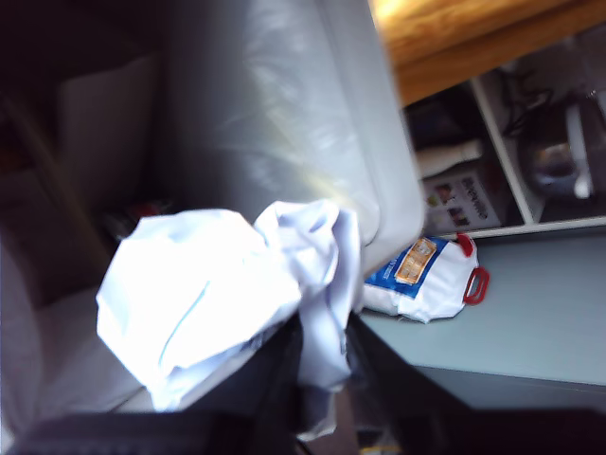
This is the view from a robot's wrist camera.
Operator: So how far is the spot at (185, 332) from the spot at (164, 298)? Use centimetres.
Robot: 1.0
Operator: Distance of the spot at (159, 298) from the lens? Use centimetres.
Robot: 10.8
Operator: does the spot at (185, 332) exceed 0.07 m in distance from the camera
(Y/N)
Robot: Y.
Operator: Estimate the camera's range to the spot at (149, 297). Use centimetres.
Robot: 10.9
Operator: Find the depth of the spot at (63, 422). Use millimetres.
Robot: 57
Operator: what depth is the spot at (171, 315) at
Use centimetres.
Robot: 10.7
